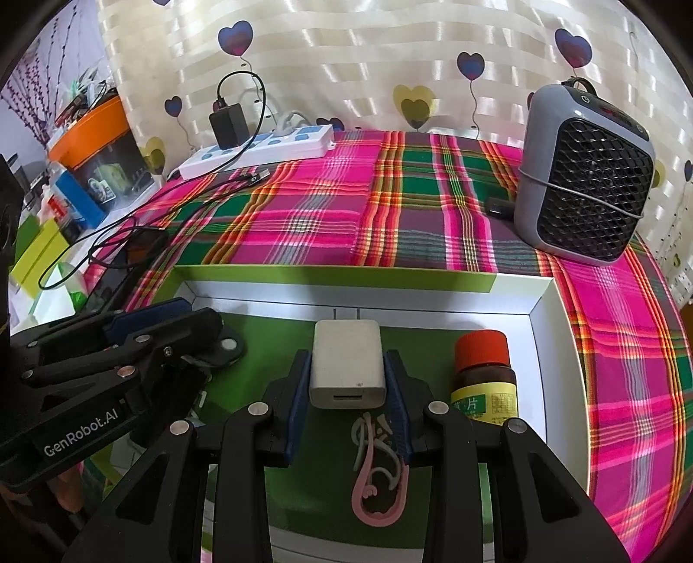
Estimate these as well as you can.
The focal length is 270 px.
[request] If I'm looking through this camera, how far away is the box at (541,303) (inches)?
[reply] 4.8in
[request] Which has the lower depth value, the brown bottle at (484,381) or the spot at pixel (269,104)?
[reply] the brown bottle at (484,381)
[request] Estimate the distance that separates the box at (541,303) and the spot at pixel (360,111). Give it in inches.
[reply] 14.6in
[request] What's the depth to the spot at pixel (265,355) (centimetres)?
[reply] 14.5cm
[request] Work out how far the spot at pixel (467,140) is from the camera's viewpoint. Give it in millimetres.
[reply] 321mm
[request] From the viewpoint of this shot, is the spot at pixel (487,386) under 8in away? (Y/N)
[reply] Y
